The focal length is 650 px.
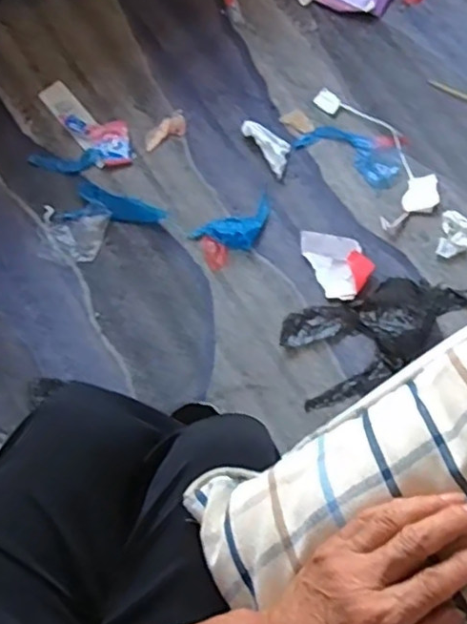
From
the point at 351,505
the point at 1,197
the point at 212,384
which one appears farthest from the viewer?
the point at 1,197

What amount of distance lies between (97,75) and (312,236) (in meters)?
0.485

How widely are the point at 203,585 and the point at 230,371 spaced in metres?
0.592

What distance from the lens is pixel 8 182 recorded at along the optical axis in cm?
113.5

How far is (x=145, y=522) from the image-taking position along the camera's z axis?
510 millimetres

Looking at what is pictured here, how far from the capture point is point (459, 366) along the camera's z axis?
421 millimetres

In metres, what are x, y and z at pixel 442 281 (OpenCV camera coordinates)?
(0.336, -0.048, 1.026)

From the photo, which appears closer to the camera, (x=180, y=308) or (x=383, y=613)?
(x=383, y=613)

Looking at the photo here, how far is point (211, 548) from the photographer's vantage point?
453 mm

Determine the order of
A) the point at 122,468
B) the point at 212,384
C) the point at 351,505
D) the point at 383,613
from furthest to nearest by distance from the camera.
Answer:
the point at 212,384
the point at 122,468
the point at 351,505
the point at 383,613

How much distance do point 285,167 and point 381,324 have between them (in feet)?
1.052

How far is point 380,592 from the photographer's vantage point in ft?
1.138

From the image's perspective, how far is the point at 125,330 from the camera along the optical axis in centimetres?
106.9

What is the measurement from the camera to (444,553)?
1.198 feet

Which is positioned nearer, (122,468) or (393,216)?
(122,468)

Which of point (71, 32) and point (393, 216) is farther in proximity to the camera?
point (71, 32)

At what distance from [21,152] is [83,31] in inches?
10.03

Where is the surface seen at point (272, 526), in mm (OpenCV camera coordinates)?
(26, 143, 427)

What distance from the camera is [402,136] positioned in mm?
1123

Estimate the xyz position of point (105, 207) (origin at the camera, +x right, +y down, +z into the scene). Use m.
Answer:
(-0.212, -0.173, 1.122)

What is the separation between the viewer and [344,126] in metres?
1.139

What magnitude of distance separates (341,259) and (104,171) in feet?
1.422

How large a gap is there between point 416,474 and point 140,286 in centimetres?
75.3
